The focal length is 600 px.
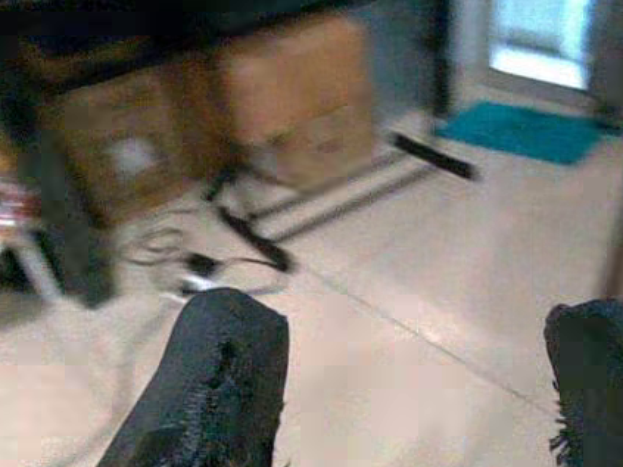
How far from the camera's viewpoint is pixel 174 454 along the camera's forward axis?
0.195 ft

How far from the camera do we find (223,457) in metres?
0.063

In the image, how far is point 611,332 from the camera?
0.078 metres

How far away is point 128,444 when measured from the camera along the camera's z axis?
0.200ft

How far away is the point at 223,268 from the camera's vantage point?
1463 millimetres

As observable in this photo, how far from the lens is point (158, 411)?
0.064 metres
